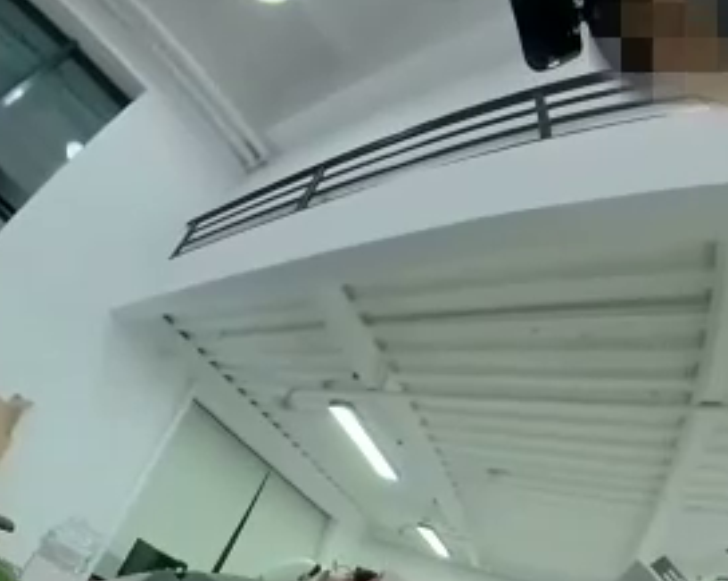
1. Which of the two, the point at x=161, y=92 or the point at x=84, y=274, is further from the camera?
the point at x=161, y=92
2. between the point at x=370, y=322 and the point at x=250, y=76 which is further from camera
the point at x=250, y=76
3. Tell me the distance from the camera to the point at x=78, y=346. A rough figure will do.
about 2.7 metres
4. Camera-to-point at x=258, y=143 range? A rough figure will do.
about 4.5 metres
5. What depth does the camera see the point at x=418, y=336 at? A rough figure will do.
about 2.7 metres
